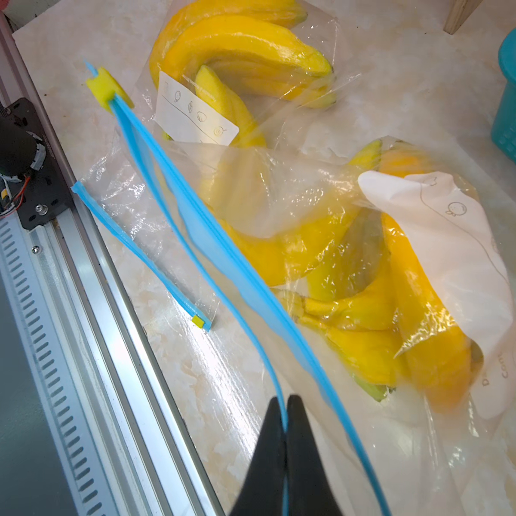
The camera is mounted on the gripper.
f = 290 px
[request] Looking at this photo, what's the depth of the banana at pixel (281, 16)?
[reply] 303 mm
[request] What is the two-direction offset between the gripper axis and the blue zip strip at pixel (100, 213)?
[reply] Left: 235 mm and down: 39 mm
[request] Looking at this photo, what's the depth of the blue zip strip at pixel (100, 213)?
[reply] 368 mm
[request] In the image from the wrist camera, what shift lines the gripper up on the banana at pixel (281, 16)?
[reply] Left: 4 mm and up: 156 mm
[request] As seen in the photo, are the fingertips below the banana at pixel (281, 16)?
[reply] Yes
